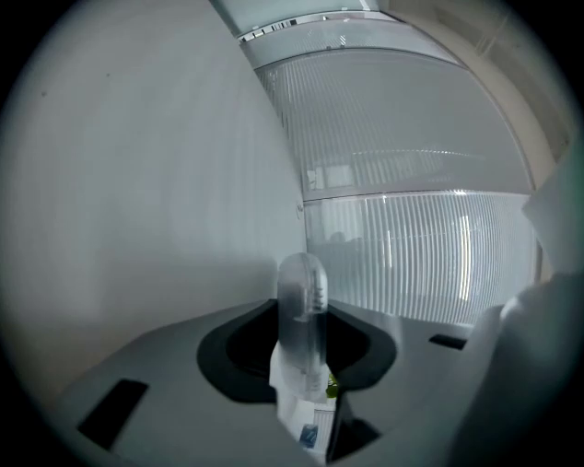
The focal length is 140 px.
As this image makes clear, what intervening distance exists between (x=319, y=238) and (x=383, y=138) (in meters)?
0.447

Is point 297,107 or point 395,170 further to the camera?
point 297,107

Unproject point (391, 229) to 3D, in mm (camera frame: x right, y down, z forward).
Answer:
(330, -13, 402)

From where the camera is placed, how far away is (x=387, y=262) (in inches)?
15.94

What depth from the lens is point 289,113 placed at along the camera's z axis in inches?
19.39

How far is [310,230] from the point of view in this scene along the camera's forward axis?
0.472 metres

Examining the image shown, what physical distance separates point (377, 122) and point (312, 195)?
398 millimetres

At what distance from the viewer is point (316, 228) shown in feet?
1.533

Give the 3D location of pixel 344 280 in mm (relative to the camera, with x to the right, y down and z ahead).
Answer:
(179, 160, 441)

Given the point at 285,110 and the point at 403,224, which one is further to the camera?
the point at 285,110

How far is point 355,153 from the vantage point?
1.410 feet

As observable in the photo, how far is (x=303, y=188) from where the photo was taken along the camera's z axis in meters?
0.481

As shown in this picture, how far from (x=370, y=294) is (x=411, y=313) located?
0.619 ft

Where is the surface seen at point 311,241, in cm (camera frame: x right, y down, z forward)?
(6.8, 2.8, 47.1)

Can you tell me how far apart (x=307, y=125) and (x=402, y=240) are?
0.557 metres

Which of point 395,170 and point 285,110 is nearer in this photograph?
point 395,170

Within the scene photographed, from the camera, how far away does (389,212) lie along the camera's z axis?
40.5 centimetres

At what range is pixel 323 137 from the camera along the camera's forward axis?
457 millimetres

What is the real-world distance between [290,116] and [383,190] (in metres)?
0.481

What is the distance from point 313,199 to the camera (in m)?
0.469

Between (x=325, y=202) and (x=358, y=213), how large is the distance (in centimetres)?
11.7
